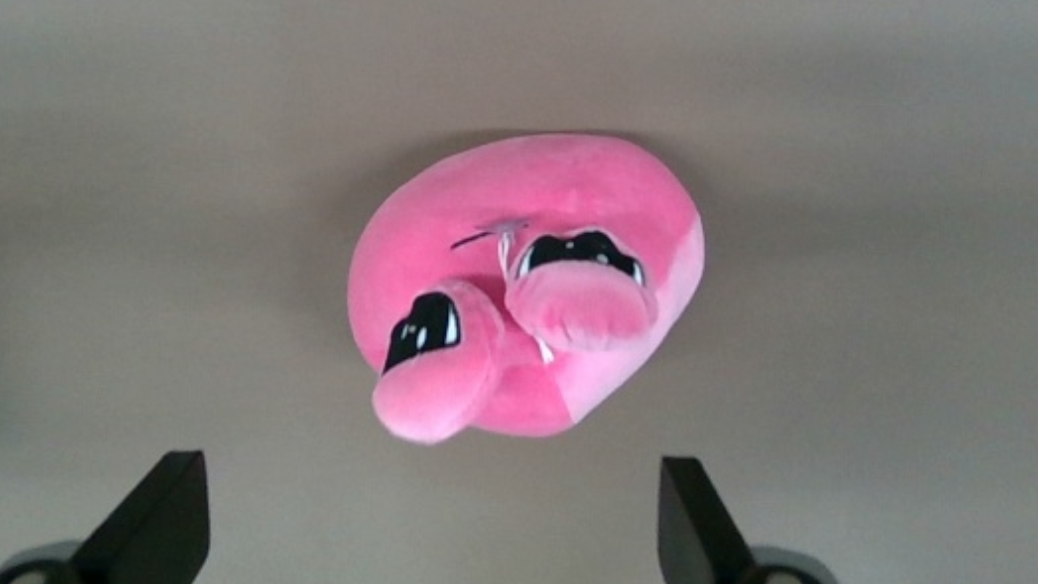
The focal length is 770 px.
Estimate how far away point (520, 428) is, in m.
0.353
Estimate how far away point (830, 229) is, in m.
0.464
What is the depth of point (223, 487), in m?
0.539
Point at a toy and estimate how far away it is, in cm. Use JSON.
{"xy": [520, 277], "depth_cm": 28.6}
